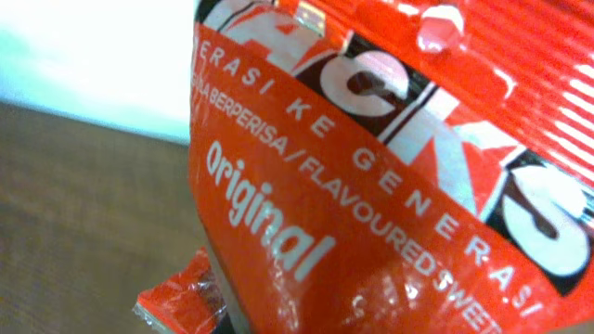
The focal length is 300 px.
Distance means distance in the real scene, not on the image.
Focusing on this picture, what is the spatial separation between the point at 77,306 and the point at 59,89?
0.326 meters

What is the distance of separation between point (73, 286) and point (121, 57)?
0.255 meters

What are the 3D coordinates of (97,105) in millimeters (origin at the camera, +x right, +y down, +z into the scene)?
(-298, -92, 453)

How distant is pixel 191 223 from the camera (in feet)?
1.153

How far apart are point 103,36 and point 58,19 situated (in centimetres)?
5.2

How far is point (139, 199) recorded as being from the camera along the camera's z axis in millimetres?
376

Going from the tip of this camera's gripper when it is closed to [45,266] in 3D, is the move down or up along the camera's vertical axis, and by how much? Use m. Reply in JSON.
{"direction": "down", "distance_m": 0.080}

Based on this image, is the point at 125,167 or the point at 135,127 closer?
the point at 125,167

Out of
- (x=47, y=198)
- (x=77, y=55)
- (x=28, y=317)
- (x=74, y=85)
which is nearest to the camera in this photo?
(x=28, y=317)

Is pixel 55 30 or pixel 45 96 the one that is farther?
pixel 45 96

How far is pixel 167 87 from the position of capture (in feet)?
1.154

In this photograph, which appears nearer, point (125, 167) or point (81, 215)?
point (81, 215)

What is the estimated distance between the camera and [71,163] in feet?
1.374

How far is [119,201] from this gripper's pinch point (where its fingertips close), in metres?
0.358

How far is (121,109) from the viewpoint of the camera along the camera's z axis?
0.436 metres

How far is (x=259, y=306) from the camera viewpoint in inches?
2.50

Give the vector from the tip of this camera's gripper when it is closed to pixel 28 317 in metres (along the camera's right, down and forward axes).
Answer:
(-0.275, 0.122, 0.214)

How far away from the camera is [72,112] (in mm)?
478

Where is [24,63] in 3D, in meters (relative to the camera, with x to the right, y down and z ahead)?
(-0.378, -0.143, 0.418)

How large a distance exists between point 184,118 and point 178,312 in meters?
0.262

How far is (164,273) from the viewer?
32.1 centimetres

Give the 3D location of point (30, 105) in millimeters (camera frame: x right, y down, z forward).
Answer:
(-438, -101, 495)

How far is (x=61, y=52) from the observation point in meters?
0.364

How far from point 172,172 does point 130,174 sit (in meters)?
0.058

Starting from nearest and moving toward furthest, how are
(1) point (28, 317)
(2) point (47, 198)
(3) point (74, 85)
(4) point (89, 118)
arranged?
(1) point (28, 317)
(2) point (47, 198)
(3) point (74, 85)
(4) point (89, 118)

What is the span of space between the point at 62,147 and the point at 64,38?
0.173m
